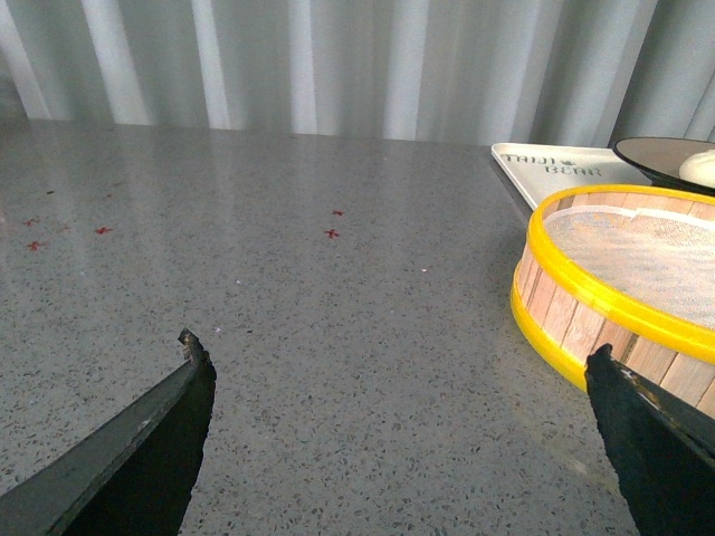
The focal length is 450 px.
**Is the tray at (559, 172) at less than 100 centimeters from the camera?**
yes

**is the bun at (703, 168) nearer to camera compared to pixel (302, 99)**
yes

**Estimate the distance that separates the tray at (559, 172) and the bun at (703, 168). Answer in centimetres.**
18.0

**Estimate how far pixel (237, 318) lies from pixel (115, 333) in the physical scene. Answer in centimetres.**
7.7

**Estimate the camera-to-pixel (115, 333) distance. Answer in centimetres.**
28.7

